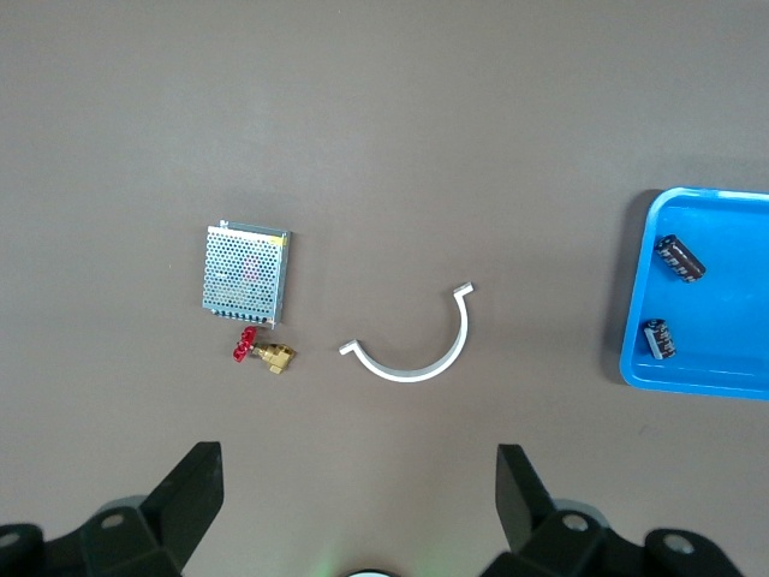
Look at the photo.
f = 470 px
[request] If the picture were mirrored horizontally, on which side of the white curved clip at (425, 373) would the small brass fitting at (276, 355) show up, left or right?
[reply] right
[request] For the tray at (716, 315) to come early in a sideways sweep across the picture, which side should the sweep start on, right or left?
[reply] right
